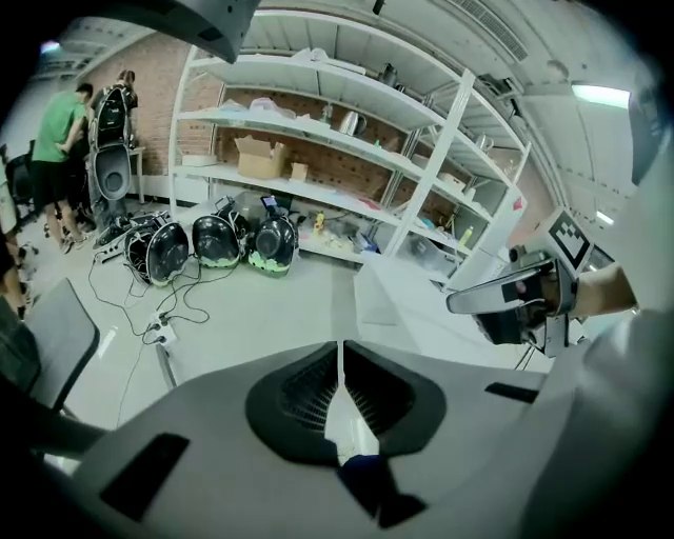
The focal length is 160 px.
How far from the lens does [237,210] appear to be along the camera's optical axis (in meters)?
0.995

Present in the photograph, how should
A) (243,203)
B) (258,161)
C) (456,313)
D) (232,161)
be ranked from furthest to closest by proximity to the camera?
(232,161)
(243,203)
(258,161)
(456,313)

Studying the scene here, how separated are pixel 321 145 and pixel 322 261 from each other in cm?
115.7

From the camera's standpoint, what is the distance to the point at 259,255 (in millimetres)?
993

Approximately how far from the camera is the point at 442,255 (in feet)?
4.756

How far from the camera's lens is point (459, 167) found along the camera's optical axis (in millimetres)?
1444

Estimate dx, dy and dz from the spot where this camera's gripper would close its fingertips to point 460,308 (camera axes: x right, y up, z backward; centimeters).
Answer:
(12.7, 0.5, -3.4)

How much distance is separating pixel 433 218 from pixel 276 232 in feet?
6.196

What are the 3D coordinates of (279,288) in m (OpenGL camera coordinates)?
(-0.395, -0.163, -1.045)

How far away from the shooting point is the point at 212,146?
116.8 centimetres

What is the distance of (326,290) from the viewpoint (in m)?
1.184

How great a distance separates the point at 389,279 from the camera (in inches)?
35.47

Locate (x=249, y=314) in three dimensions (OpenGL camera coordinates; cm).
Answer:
(-50.3, -28.1, -81.6)

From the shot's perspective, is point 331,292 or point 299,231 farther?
point 299,231

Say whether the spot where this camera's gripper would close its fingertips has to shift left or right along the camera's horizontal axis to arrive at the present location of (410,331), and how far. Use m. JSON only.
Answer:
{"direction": "right", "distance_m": 0.271}

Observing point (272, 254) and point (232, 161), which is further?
point (232, 161)

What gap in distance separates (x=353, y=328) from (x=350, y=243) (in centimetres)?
81.2

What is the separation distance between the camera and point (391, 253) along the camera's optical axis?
135.5cm

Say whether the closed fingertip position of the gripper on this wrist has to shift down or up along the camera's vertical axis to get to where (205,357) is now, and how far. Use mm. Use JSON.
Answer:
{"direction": "down", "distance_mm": 373}

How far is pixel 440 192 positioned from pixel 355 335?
6.010ft

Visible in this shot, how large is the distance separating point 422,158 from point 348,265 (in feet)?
4.256

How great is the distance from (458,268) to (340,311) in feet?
4.856

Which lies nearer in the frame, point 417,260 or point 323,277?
point 323,277

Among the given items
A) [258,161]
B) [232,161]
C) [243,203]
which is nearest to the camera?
[258,161]

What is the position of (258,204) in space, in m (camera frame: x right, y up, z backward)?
(-0.601, 0.464, -1.097)

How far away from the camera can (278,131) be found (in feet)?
3.964

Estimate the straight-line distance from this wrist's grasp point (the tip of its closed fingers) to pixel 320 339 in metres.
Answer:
0.823
